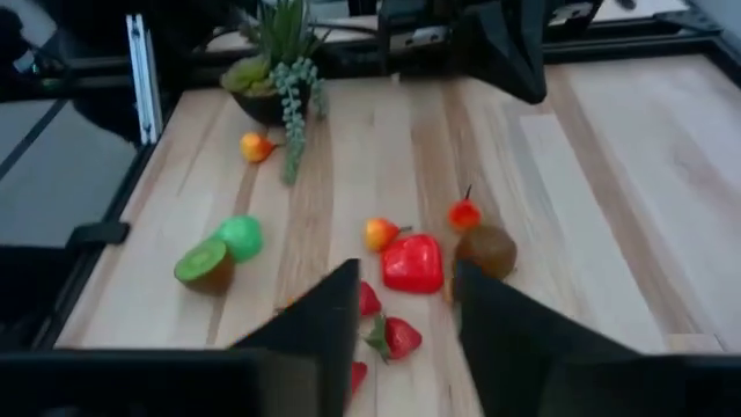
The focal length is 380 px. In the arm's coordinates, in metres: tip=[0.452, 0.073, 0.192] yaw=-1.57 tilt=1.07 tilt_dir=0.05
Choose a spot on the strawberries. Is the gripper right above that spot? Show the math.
Strawberries: pixel (395, 336)
Where the gripper would land: below the image
Gap right in the image: about -0.008 m
Gap up in the image: about 0.051 m
Image right, in the arm's axes = (cos(yaw), sin(yaw)) = (cos(-1.57), sin(-1.57)) = (0.001, -1.000)
Image up, in the arm's axes = (-sin(yaw), cos(yaw)) = (1.000, 0.001)
Move = gap right * image right + gap up * image up = -0.008 * (0.001, -1.000) + 0.051 * (1.000, 0.001) = (0.051, 0.008) m
Goal = tip + move = (0.452, 0.073) + (0.051, 0.008) = (0.503, 0.081) m
Distance to move = sqrt(0.051^2 + 0.008^2) = 0.052 m
Lined up (within 0.02 m)? 0.052 >= 0.02, so no
